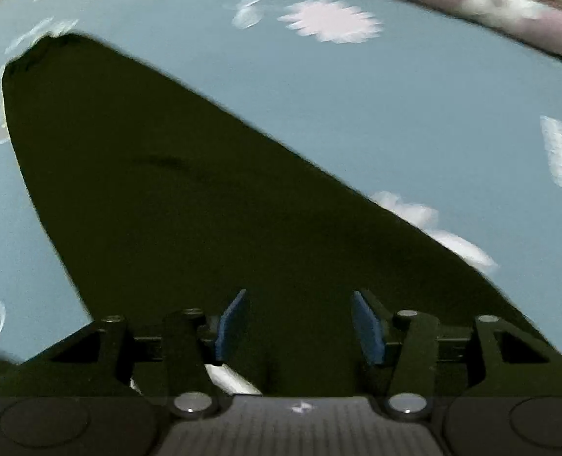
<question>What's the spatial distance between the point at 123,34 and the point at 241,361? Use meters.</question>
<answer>0.521 meters.</answer>
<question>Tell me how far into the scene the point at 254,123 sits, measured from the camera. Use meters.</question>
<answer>0.367 meters.</answer>
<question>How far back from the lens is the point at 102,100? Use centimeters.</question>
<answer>38.5 centimeters.</answer>
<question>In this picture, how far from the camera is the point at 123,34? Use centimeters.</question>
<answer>48.8 centimeters.</answer>
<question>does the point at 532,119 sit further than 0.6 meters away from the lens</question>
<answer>No.</answer>
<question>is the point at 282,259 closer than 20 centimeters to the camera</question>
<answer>No.</answer>
